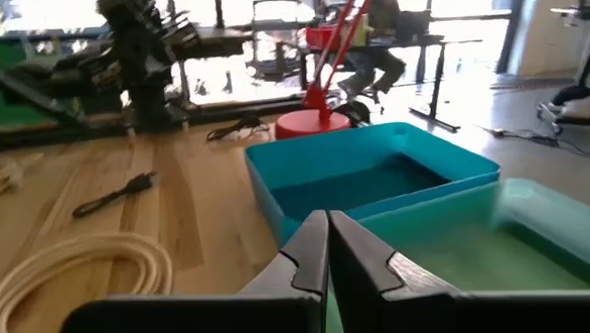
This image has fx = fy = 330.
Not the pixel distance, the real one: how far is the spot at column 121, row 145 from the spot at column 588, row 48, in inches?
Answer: I'd say 156.2in.
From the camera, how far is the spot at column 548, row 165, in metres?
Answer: About 2.321m from the camera.
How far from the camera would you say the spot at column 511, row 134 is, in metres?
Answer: Depth: 2.857m.
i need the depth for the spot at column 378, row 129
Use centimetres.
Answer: Its depth is about 48.8cm.
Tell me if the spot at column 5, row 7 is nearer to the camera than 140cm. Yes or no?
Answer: No.
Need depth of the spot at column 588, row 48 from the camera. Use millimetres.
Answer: Close to 2941mm.
